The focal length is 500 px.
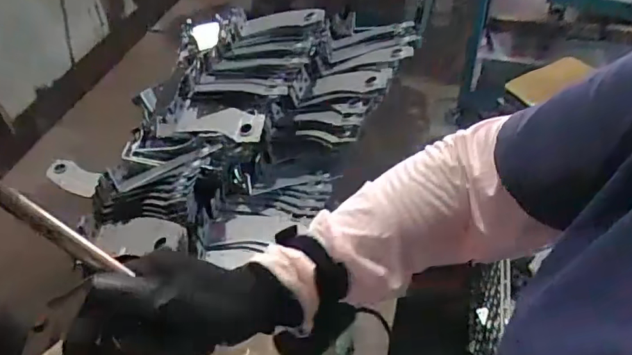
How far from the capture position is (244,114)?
0.863 meters

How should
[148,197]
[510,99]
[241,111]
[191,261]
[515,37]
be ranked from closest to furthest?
1. [191,261]
2. [148,197]
3. [241,111]
4. [510,99]
5. [515,37]

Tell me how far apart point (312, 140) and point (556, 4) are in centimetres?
183.9

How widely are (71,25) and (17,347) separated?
1.346 metres

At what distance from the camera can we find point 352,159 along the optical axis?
1.085 metres

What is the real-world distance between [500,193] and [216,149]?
513mm

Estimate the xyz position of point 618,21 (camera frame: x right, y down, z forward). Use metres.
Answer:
(1.207, -0.623, 2.049)

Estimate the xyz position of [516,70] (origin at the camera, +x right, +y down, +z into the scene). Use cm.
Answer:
(79.8, -42.6, 203.2)

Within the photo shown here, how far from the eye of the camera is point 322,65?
0.917 meters

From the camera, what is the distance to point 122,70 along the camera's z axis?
3.926 feet

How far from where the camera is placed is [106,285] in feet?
0.997

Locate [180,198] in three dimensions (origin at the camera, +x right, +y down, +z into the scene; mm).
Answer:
(-204, 32, 747)

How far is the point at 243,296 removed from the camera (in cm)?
34.2

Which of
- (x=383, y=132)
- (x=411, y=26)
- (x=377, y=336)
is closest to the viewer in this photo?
(x=377, y=336)

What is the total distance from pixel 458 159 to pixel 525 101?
3.360 feet

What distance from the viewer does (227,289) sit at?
1.103ft

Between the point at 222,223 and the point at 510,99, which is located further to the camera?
the point at 510,99

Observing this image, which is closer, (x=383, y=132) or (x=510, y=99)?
(x=383, y=132)

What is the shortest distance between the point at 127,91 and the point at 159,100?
0.363m

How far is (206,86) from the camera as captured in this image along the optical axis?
879 mm

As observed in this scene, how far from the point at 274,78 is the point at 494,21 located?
5.939ft

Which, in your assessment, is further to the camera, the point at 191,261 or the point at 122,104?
the point at 122,104

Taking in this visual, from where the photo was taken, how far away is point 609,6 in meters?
2.114
